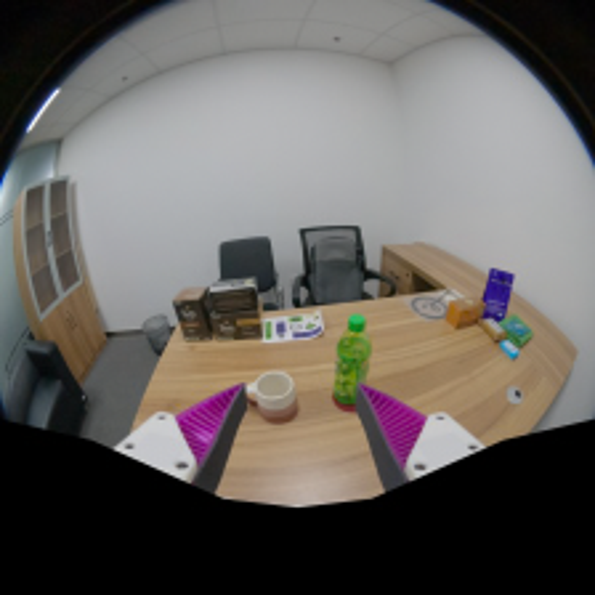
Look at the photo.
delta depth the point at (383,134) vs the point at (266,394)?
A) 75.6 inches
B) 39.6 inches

B) 39.6 inches

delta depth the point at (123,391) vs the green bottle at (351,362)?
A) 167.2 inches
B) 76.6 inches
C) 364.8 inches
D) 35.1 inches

D) 35.1 inches

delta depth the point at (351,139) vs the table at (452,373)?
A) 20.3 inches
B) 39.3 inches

B) 39.3 inches

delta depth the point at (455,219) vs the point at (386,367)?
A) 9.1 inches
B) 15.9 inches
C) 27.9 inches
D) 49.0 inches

C) 27.9 inches

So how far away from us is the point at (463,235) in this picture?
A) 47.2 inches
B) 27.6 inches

A) 47.2 inches

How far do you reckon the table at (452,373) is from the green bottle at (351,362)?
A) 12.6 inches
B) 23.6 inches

A) 12.6 inches

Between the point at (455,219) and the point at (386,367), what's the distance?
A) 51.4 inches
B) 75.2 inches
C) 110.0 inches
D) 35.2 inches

A) 51.4 inches

